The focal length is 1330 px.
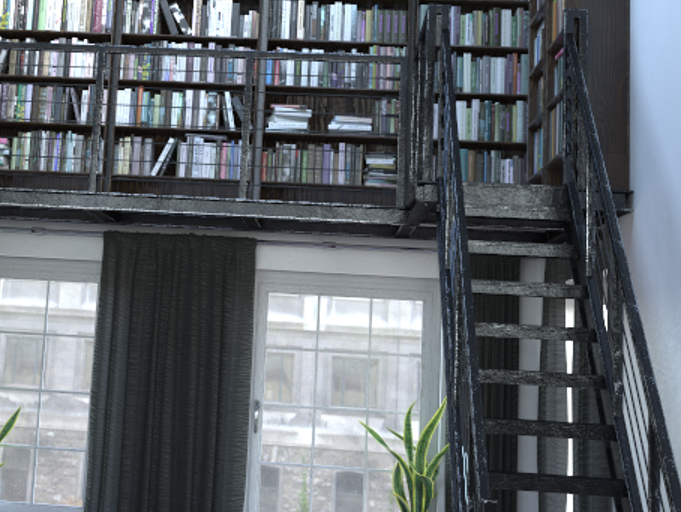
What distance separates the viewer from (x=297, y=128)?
7.93m

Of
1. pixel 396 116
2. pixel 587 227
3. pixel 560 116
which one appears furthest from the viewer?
pixel 396 116

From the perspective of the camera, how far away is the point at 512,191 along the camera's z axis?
6058mm

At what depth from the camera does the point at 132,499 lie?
314 inches

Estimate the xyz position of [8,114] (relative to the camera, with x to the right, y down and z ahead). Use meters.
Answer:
(-2.02, -0.85, 7.93)

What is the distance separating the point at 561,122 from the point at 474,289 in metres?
1.23

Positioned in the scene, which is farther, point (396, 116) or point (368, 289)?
point (368, 289)

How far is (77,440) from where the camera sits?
8212 millimetres

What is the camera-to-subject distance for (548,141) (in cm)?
673

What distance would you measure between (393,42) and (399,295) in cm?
154

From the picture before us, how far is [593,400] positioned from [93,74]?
11.5 feet

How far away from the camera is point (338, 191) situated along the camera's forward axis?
8.17m

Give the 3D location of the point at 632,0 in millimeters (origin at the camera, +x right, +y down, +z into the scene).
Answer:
(1340, -1175, 6182)

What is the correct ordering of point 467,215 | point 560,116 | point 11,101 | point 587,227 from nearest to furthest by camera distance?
1. point 587,227
2. point 467,215
3. point 560,116
4. point 11,101

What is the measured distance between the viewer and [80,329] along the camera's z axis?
8253mm

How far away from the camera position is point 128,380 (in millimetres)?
7960

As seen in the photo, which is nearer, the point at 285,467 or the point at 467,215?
the point at 467,215

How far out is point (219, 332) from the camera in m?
7.99

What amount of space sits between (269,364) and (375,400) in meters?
0.68

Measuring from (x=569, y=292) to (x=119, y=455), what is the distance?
11.3 ft

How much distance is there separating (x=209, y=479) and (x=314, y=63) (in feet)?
8.29

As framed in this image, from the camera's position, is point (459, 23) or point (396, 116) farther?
point (459, 23)

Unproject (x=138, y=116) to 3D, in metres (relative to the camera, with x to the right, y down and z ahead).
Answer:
(-1.22, -0.84, 7.94)
